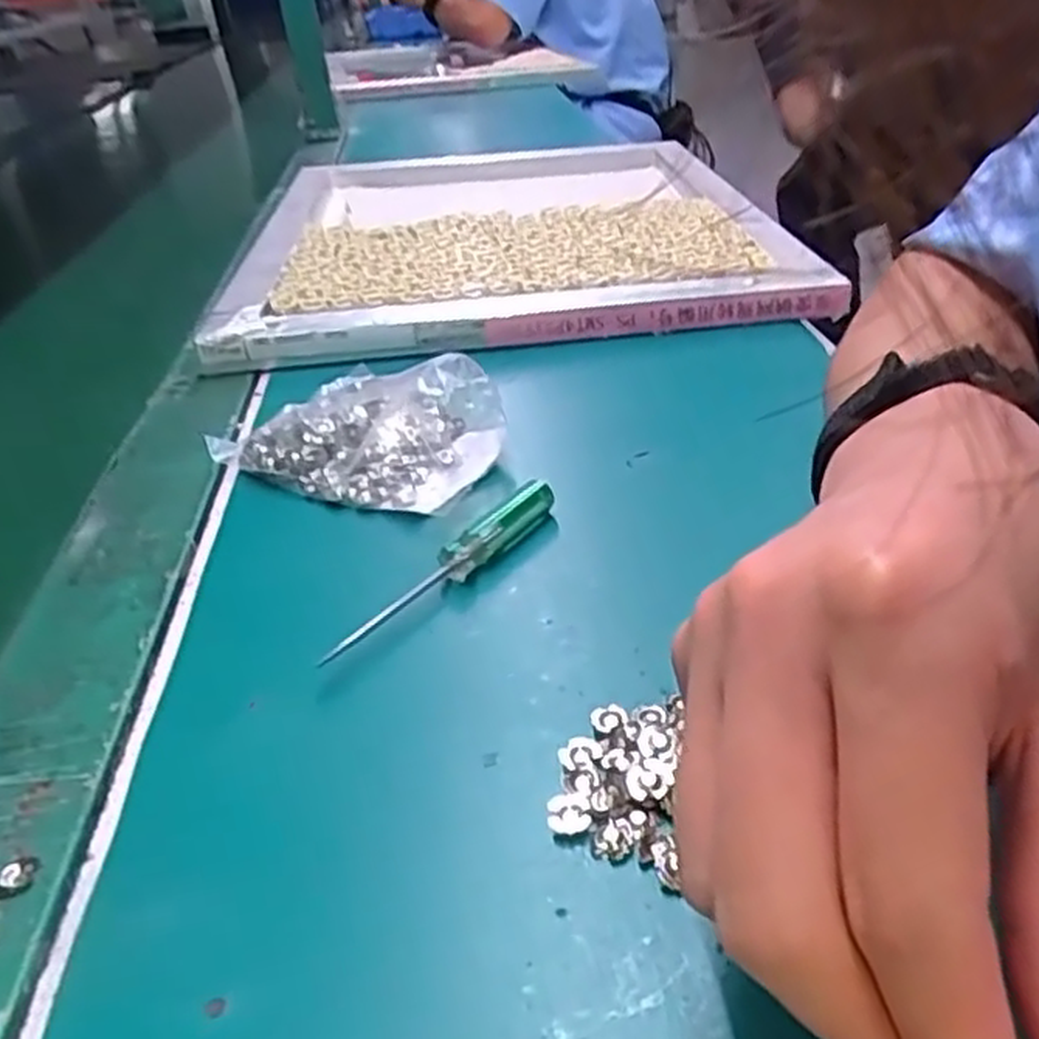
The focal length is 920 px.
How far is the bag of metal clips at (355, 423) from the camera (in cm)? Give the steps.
Opposite edges: (214, 459), (503, 411)
Actual span across the view ≈ 13.0 cm
Span in pixels = sqrt((503 - 214)^2 + (459 - 411)^2) = 293 px
Depth = focal length * actual span / span in pixels = 920 * 13.0 / 293 = 40.8 cm
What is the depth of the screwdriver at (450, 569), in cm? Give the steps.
Opposite edges: (320, 667), (553, 490)
Actual span across the view ≈ 10.5 cm
Span in pixels = sqrt((553 - 320)^2 + (667 - 490)^2) = 293 px
Depth = focal length * actual span / span in pixels = 920 * 10.5 / 293 = 33.0 cm
